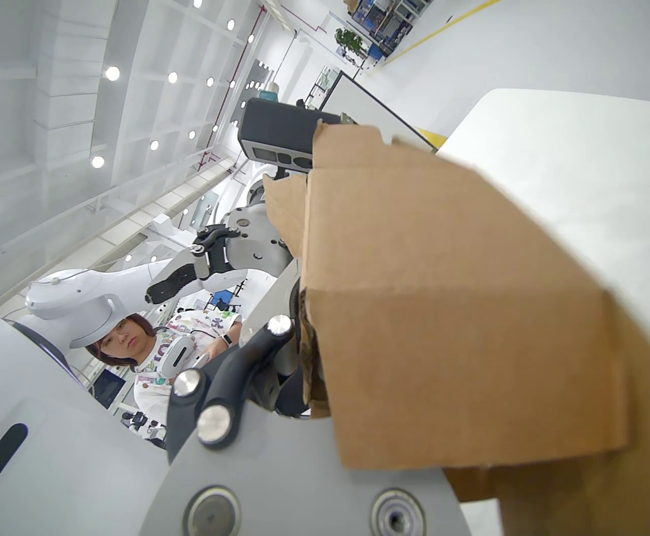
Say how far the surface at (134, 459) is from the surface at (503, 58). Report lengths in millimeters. 2064 mm
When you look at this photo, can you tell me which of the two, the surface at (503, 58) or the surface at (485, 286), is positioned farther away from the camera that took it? The surface at (503, 58)
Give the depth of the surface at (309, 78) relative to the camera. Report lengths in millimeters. 4657 mm
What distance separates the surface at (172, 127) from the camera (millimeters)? 5014 mm
